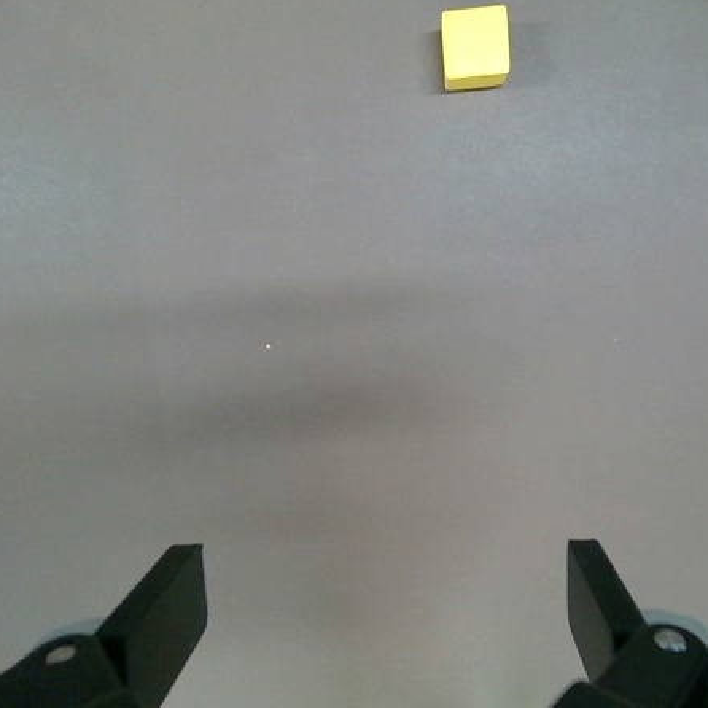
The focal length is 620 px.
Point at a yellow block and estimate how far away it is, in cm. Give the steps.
Pixel: (474, 32)
Endpoints: (442, 50), (507, 45)
Size in the image = sqrt((507 - 442)^2 + (50 - 45)^2) = 65 px
True size ≈ 4.9 cm
Distance = focal length * true size / size in the image = 620 * 4.9 / 65 = 46.7 cm
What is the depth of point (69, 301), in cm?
55.8
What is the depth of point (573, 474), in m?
0.574
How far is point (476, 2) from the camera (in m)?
0.499
